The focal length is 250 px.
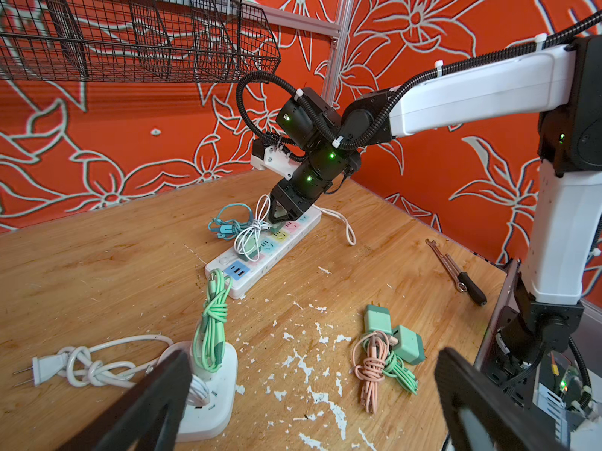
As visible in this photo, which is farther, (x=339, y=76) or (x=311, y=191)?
(x=339, y=76)

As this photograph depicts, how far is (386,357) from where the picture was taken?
1.269ft

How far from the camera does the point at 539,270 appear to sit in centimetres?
35.3

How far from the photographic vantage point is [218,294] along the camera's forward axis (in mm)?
302

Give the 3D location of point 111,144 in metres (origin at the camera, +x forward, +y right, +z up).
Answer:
(0.559, -0.405, 0.163)

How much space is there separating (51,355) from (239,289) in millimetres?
247

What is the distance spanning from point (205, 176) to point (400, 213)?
59.4cm

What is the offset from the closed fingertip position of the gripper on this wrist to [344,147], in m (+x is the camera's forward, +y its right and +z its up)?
(0.256, 0.058, 0.150)

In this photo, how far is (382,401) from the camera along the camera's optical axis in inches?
14.42

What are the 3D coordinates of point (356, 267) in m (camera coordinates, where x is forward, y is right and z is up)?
(0.559, 0.124, -0.087)

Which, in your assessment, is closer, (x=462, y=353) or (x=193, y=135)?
(x=462, y=353)

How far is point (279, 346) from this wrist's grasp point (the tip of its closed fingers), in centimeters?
33.6

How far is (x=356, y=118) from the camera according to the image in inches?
12.92

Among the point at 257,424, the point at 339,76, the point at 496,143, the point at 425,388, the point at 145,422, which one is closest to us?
the point at 145,422

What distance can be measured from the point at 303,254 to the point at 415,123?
338 millimetres

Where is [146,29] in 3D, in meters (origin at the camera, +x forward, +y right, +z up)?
(0.483, -0.292, 0.348)

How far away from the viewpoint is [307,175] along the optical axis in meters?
0.414

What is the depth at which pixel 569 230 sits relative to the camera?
312 millimetres

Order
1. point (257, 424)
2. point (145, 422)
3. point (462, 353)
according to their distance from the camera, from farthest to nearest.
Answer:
point (462, 353), point (257, 424), point (145, 422)

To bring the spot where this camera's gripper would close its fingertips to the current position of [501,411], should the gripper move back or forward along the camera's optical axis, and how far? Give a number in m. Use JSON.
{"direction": "back", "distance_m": 0.032}

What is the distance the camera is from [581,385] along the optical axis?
0.418 m

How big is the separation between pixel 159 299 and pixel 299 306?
0.767 feet

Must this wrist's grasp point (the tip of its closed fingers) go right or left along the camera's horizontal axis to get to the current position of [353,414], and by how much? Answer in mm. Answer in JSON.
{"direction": "right", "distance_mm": 69}

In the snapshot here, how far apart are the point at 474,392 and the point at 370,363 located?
33.6 centimetres

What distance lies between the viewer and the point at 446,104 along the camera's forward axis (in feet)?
0.966

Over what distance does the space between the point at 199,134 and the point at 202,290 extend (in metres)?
0.410

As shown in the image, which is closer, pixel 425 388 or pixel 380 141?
pixel 380 141
